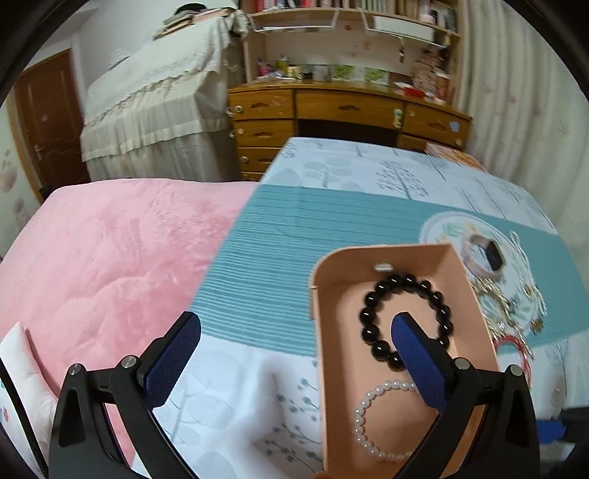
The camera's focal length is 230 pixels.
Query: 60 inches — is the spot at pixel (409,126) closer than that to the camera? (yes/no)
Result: yes
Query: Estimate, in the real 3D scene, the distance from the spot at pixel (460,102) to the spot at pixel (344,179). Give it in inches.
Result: around 43.7 inches
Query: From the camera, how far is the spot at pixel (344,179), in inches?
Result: around 13.1 inches
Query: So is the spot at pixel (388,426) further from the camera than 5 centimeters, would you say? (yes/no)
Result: yes
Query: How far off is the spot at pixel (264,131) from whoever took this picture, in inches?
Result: around 40.1 inches
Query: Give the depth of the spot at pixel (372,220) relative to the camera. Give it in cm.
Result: around 26.4 centimeters
